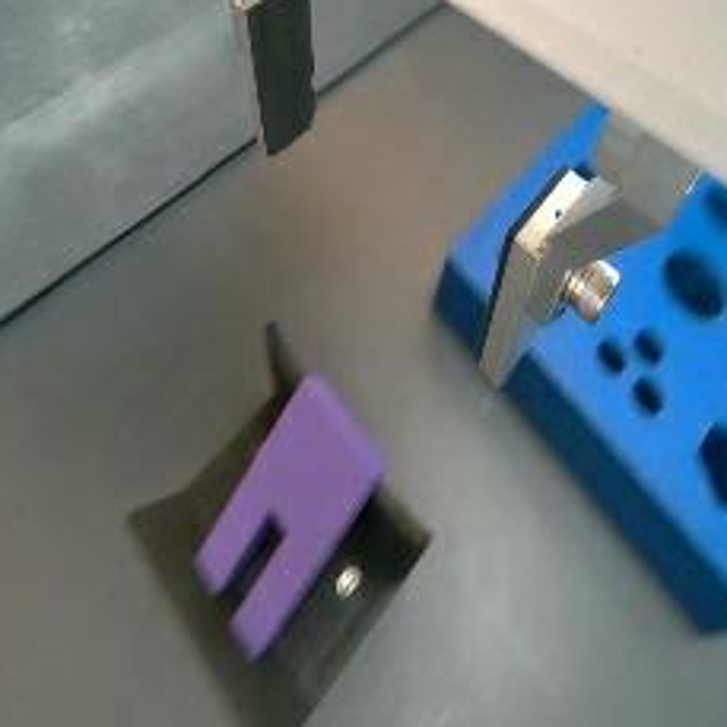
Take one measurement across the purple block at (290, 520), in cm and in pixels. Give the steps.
Physical size ≈ 5.6 cm
Opposite edges: (239, 489), (334, 547)
Size in pixels = √((334 - 239)² + (547 - 489)²) = 111 px
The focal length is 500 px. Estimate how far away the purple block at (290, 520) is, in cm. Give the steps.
Distance from the camera = focal length · physical size / size in pixels = 500 · 5.6 / 111 = 25.2 cm
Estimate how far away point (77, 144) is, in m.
0.34
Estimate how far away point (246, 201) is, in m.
0.39
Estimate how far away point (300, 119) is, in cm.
16.3
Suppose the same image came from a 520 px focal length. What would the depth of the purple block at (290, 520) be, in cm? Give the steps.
Distance from the camera = focal length · physical size / size in pixels = 520 · 5.6 / 111 = 26.2 cm
